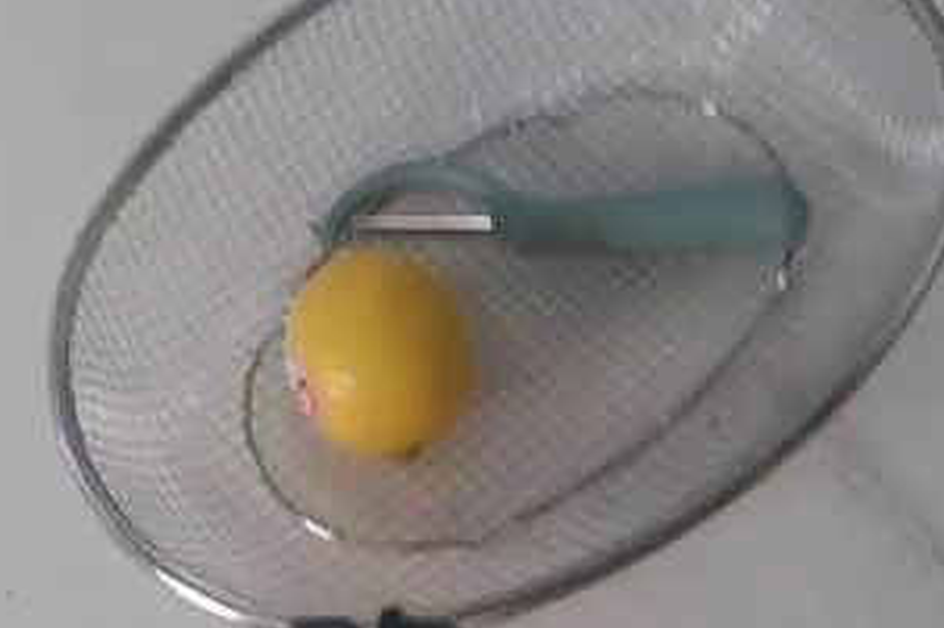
Width of the lemon at (379,367) please. Answer in inches. Number only.
Answer: 2.2
Tell me how far into the scene the lemon at (379,367) sits, measured from the camera. Answer in inches. Number only.
Answer: 17.9
